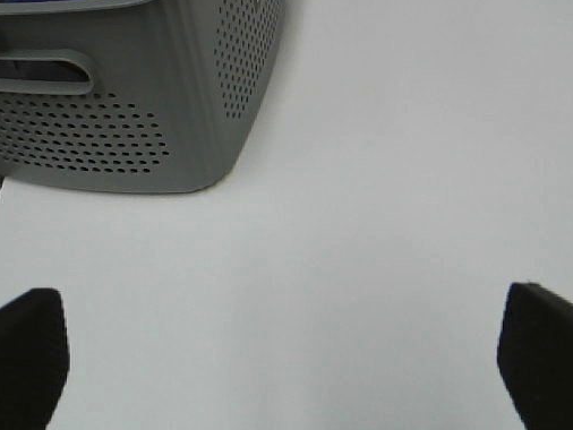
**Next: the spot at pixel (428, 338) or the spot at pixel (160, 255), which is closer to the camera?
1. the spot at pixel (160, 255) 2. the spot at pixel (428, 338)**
2. the spot at pixel (428, 338)

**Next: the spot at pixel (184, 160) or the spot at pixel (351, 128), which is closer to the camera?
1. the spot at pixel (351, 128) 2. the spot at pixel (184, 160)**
2. the spot at pixel (184, 160)

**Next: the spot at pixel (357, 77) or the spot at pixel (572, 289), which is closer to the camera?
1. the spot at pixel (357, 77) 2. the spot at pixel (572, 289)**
2. the spot at pixel (572, 289)

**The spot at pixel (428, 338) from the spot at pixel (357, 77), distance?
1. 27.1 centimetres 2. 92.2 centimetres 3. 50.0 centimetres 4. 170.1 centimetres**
1. 27.1 centimetres

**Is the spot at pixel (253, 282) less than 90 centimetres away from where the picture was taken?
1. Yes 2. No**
1. Yes

